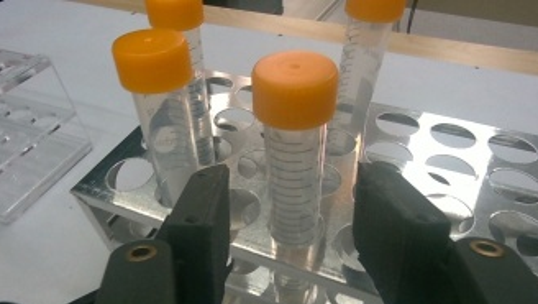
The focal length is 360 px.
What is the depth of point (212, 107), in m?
0.170
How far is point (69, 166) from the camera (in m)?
0.253
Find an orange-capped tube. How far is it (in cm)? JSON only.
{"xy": [294, 76], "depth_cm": 8.2}
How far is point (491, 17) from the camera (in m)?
1.245
